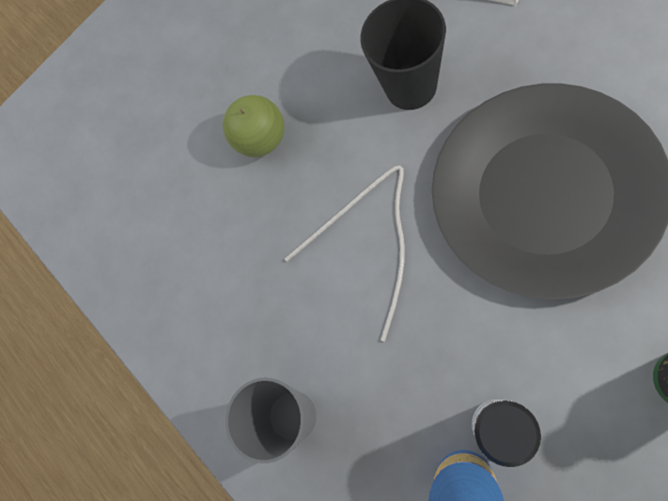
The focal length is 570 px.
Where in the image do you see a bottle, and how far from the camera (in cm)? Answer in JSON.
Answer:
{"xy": [466, 495], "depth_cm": 41.2}

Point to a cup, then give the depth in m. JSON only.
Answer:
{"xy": [268, 419], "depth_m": 0.642}

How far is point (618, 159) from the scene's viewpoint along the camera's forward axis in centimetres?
63.0

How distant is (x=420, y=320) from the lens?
64.2 cm

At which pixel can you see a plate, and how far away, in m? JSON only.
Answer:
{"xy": [552, 191], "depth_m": 0.641}

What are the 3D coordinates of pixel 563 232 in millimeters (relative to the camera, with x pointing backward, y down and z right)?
(-628, -20, 251)

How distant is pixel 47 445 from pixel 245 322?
135.8cm

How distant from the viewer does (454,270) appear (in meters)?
0.648

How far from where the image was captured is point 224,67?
780mm

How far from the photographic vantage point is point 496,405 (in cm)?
48.0

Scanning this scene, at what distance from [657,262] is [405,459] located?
1.106 ft

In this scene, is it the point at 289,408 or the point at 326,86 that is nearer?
the point at 289,408

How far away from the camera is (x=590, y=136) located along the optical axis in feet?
2.113

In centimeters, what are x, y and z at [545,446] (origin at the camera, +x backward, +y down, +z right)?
(-58.5, 19.9, 21.6)

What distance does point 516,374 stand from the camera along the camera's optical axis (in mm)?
607

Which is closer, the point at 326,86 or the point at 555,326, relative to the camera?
the point at 555,326

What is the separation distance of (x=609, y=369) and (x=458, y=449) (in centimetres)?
17.5

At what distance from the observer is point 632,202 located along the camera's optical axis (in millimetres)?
615

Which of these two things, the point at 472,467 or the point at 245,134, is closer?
the point at 472,467

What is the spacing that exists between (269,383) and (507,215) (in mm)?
320
